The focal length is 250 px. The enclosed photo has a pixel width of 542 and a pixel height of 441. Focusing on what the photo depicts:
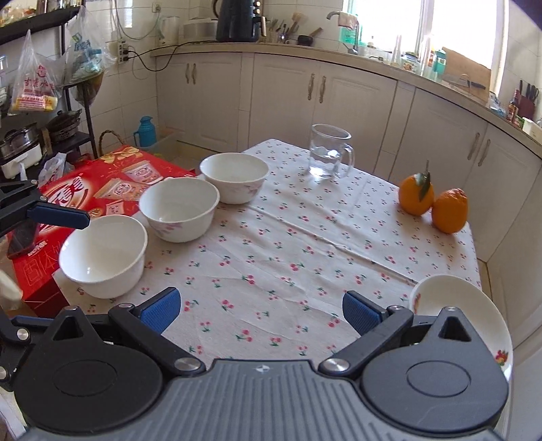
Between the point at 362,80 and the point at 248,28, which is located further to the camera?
the point at 248,28

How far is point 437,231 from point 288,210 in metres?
0.305

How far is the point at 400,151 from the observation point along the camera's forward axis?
3.351 feet

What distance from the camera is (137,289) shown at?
0.874 ft

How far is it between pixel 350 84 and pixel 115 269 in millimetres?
1170

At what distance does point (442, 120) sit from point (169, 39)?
1.745 m

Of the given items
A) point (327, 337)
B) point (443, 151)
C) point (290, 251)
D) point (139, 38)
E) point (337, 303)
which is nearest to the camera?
point (327, 337)

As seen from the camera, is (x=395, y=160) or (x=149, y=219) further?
(x=395, y=160)

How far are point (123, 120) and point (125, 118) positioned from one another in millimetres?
25

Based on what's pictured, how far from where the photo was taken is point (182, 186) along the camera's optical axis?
35.9 cm

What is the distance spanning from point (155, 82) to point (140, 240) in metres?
1.807

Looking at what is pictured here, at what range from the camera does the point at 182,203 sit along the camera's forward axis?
361mm

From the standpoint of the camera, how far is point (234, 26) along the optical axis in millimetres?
1056

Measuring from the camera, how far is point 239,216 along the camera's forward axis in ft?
1.240

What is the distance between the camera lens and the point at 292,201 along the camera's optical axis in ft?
1.413

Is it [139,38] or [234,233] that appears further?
[139,38]

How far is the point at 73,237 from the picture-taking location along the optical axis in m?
0.246

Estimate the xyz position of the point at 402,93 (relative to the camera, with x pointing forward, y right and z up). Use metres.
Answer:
(0.865, 0.618, 0.616)

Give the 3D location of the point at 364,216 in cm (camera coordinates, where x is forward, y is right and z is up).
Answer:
(41.9, 17.9, 2.8)

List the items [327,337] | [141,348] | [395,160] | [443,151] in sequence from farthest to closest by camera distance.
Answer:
[395,160] → [443,151] → [327,337] → [141,348]

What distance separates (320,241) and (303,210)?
0.077 metres

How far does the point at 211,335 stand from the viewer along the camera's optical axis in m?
0.237

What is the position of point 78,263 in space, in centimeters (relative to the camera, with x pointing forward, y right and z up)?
(24.1, -22.0, -3.7)
